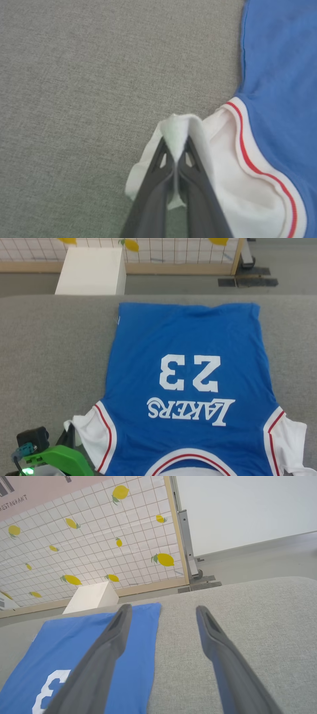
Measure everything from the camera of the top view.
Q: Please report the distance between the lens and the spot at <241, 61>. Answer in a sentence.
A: It's about 18.5 cm away.
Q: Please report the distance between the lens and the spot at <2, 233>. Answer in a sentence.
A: It's about 11.6 cm away.
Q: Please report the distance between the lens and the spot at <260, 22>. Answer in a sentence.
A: It's about 23.2 cm away.
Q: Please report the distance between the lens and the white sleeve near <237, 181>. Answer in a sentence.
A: It's about 13.4 cm away.
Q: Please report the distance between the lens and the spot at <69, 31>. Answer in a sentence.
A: It's about 19.0 cm away.
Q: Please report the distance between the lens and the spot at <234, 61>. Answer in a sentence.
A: It's about 19.3 cm away.
